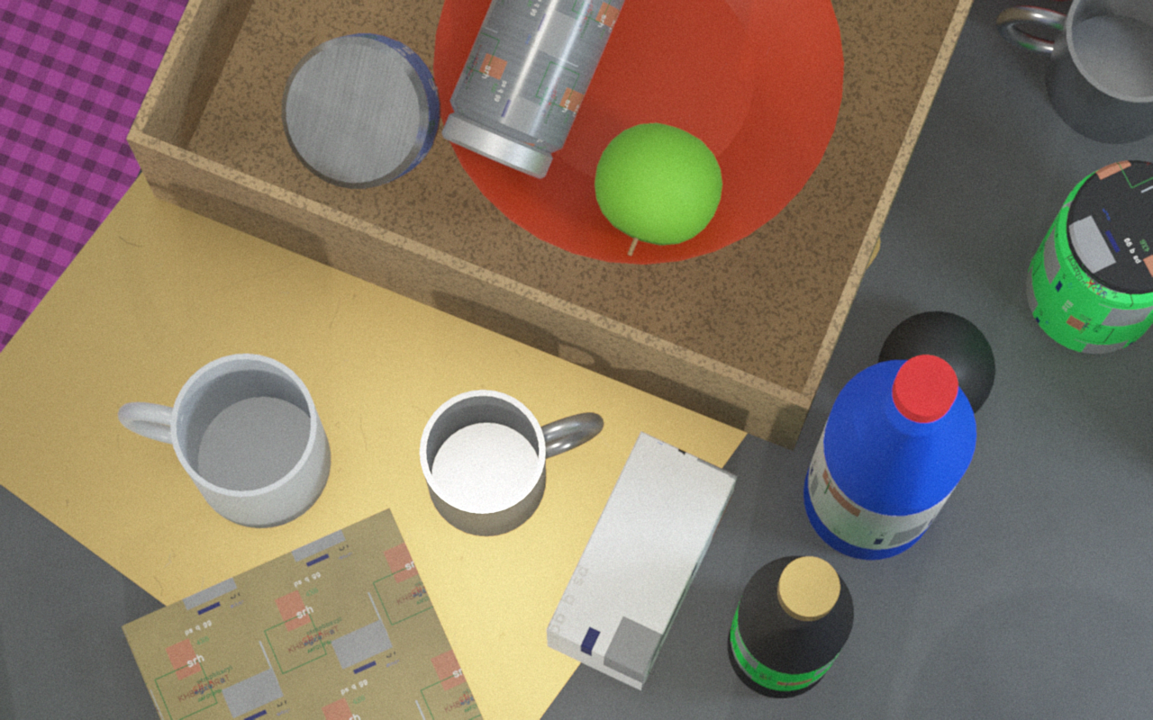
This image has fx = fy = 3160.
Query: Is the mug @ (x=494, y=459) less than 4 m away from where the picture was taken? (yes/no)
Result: yes
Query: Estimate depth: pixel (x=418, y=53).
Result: 1.86 m
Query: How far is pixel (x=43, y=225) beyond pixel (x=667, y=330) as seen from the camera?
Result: 0.97 m
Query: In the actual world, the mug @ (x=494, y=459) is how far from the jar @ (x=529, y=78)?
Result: 0.23 m
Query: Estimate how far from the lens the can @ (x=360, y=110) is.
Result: 1.75 m
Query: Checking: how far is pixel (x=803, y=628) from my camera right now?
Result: 1.60 m
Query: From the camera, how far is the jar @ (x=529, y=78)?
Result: 1.71 m
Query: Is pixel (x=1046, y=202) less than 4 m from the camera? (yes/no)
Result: yes
